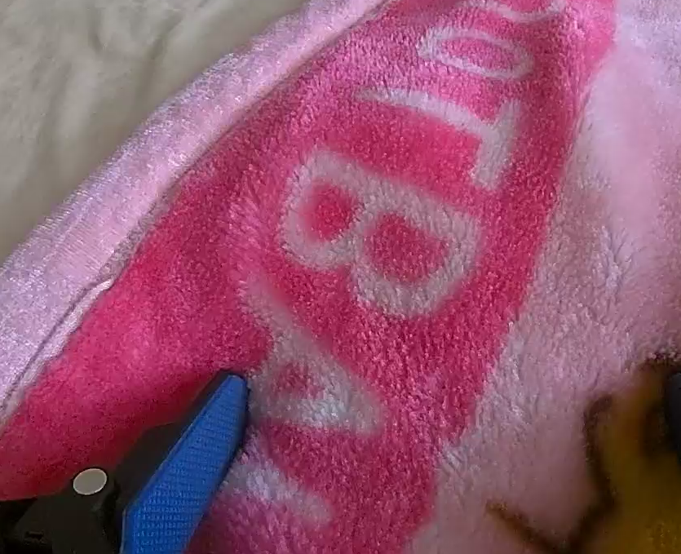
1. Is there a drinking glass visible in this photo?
No, there is no drinking glass in view.
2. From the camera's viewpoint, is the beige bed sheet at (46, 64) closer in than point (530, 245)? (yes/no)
no
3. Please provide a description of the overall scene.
A fuzzy pink fabric item with a darker pink band and pale capital letters lies across a plain, light-coloured cloth surface. A brown and yellow design is partly visible on the fabric at the lower right. A black and blue gripper finger extends into view from the lower left.
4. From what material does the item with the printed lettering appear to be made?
Soft, fleecy plush fabric
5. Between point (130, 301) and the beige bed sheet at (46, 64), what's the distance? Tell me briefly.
Estimated: 0.227 metres.
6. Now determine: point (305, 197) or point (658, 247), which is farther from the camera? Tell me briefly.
My answer is point (305, 197).
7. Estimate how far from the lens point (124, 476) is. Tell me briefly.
0.077 metres, roughly.
